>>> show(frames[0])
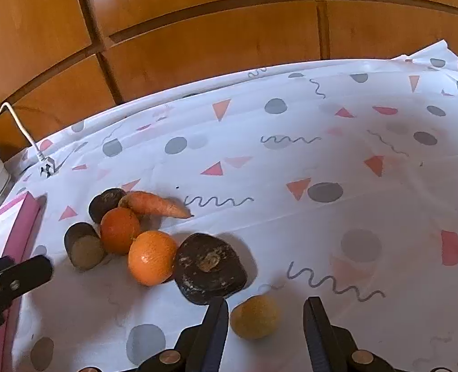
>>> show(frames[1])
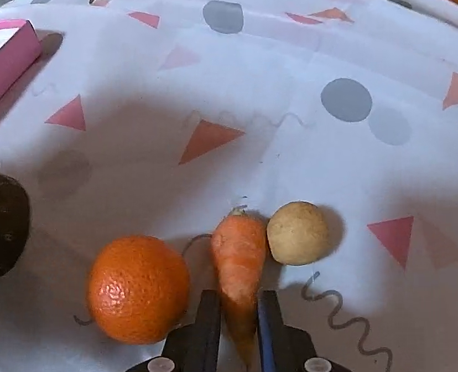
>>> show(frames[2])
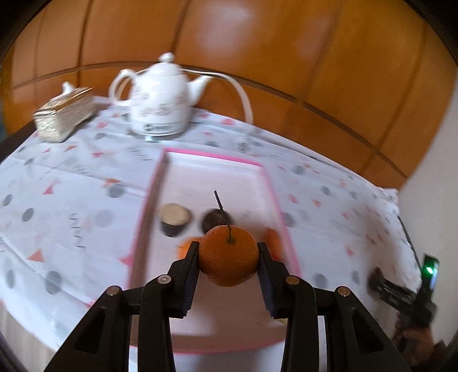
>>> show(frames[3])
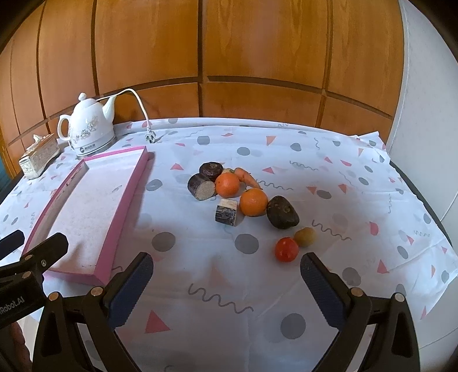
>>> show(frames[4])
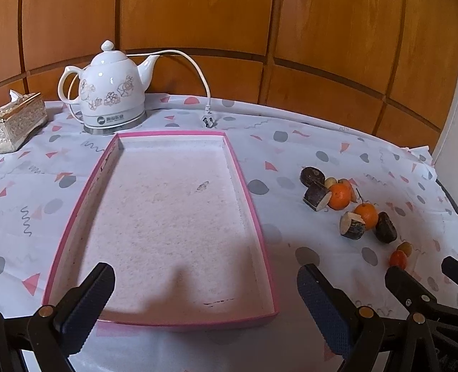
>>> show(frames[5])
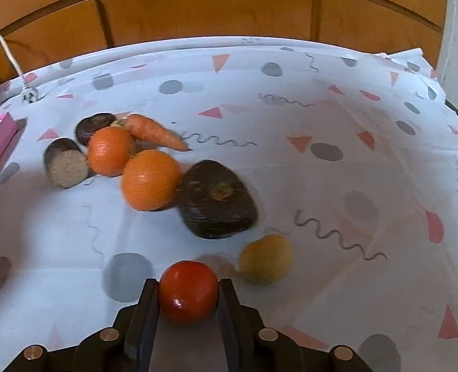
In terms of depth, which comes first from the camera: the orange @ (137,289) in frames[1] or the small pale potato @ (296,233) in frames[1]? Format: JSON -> {"estimate": "orange"}
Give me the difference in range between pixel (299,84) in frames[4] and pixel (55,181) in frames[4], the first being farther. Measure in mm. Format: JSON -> {"estimate_mm": 251}
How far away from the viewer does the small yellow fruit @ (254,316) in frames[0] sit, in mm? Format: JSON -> {"estimate_mm": 140}
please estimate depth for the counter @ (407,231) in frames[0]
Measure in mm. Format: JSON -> {"estimate_mm": 179}
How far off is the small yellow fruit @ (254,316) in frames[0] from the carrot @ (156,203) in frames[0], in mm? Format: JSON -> {"estimate_mm": 137}
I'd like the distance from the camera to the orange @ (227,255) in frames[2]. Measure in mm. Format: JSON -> {"estimate_mm": 94}
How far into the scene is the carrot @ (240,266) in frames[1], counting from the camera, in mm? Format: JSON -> {"estimate_mm": 122}
